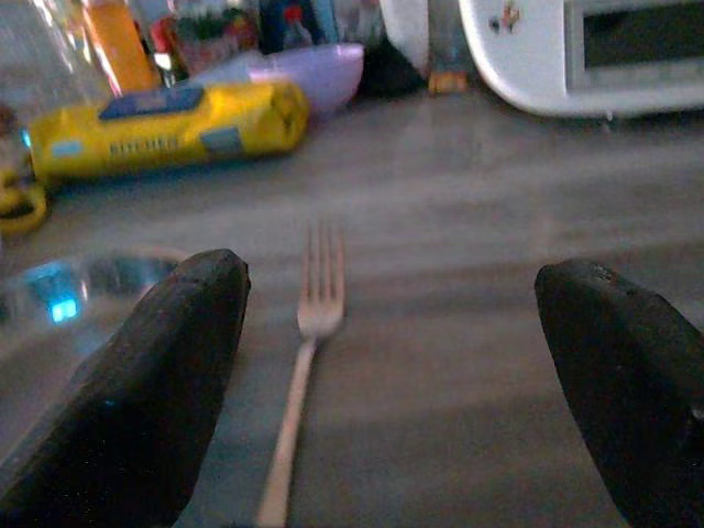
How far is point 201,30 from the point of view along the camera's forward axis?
1.779 ft

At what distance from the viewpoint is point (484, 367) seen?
17.0cm

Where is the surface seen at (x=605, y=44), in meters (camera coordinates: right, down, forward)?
(0.201, -0.170, 0.350)

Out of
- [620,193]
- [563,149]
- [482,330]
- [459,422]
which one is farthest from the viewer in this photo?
[563,149]

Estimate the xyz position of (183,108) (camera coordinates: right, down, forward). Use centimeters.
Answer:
(-15.3, -13.7, 40.2)

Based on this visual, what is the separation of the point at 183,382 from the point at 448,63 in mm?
616

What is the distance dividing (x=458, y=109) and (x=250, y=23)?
0.29 m

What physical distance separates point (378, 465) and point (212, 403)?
84 mm

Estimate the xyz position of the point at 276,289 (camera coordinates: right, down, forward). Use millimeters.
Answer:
(-40, 16, 235)

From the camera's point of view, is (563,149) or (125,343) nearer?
(125,343)

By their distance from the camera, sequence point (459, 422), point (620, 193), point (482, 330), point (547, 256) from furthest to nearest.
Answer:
point (620, 193) > point (547, 256) > point (482, 330) > point (459, 422)

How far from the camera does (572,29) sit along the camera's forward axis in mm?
358

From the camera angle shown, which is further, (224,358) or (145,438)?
(224,358)

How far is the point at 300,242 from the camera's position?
276 mm

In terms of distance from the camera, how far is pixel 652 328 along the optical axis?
69 millimetres

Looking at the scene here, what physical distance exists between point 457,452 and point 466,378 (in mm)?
32

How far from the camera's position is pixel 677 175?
0.934ft

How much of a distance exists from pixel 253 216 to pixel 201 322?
254 mm

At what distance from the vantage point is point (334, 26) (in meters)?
0.60

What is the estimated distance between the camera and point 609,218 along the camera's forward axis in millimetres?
252

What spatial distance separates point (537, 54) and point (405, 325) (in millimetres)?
291

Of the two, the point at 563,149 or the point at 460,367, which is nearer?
the point at 460,367

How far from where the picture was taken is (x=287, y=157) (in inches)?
16.77
